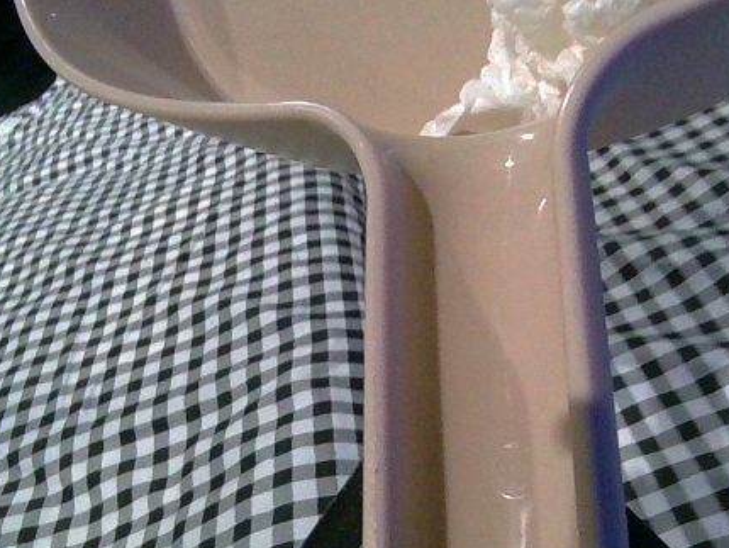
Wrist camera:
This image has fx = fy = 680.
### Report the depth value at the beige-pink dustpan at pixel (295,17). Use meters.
0.204 meters

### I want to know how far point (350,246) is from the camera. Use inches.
19.6 inches

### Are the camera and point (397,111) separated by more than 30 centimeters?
no

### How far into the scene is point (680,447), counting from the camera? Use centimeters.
32.1 centimeters

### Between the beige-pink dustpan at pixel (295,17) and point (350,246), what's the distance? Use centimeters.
29.8 centimeters

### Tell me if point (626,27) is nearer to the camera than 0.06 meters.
no

